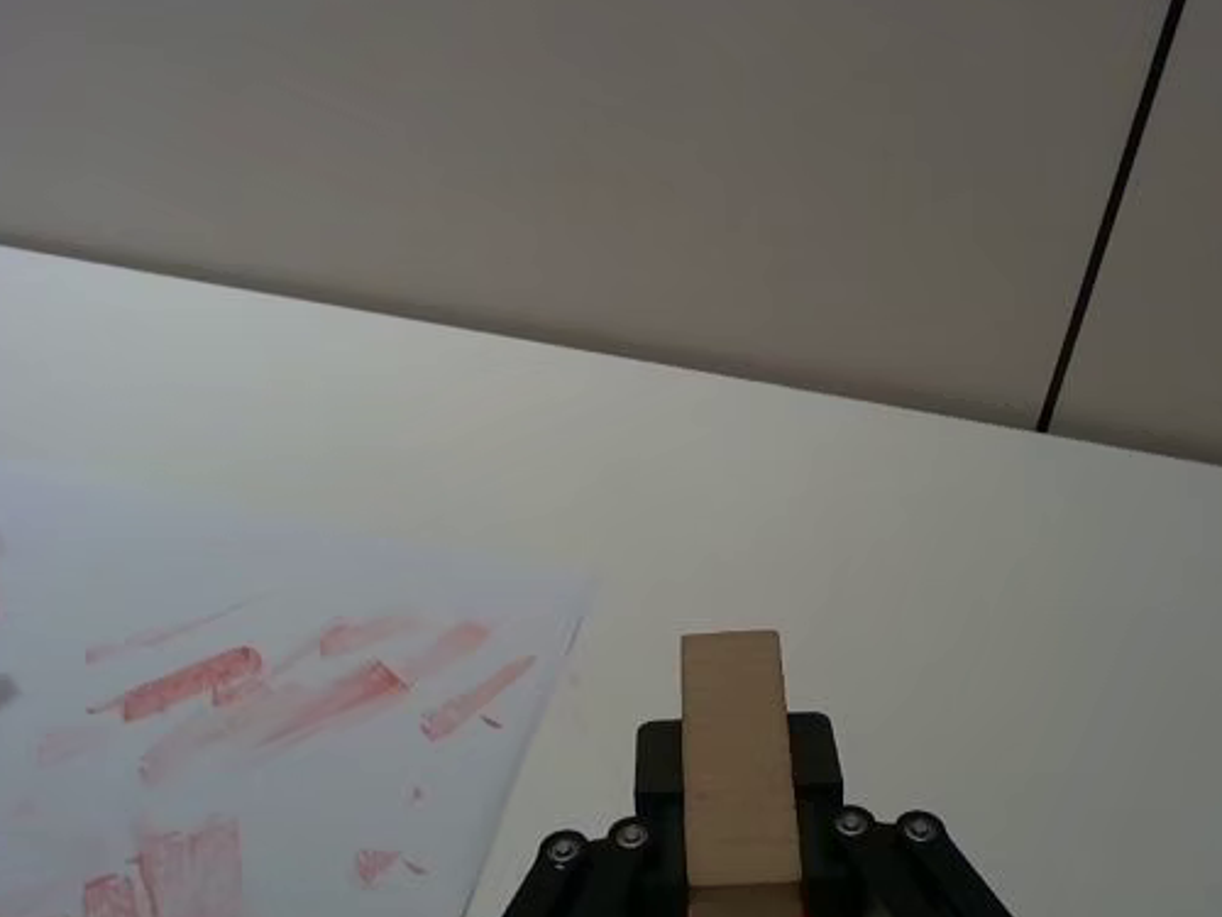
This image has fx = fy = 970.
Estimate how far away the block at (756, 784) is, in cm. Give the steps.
True span: about 1.7 cm
Endpoints: (683, 788), (796, 782)
Span in the image = sqrt((796 - 683)^2 + (788 - 782)^2) = 113 px
Distance = focal length * true span / span in the image = 970 * 1.7 / 113 = 14.6 cm
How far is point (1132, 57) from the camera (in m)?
0.29
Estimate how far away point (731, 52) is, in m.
0.33
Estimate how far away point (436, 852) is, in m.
0.28
